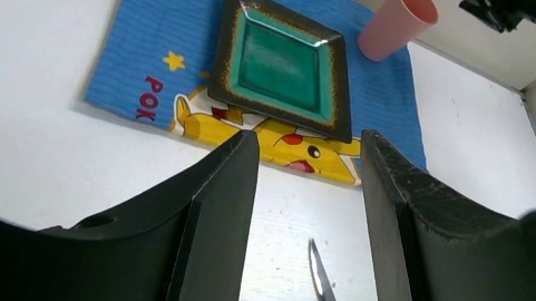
(1) How far left or right should I steer the arm to line up with the knife, in inches? Use a full sentence.
Solution: Measured sideways from the fingers, the position of the knife is 0.3 in right.
(2) would 20 in of forward travel leave the gripper short of the blue placemat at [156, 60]
Solution: no
(3) if the hand moves 0.87 in straight ahead, does it still fall short of the knife
Solution: yes
(4) Is the blue placemat to your left, gripper-wise?
Solution: yes
